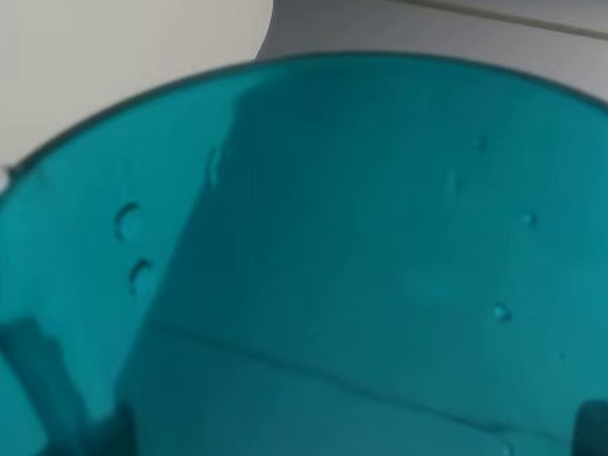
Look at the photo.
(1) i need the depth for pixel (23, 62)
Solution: I'd estimate 316 millimeters.
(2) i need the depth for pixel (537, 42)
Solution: I'd estimate 693 millimeters.
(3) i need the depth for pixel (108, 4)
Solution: I'd estimate 366 millimeters.
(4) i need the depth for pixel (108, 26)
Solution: I'd estimate 370 millimeters.
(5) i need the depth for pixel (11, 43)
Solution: I'd estimate 307 millimeters.
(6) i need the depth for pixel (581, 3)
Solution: I'd estimate 707 millimeters.
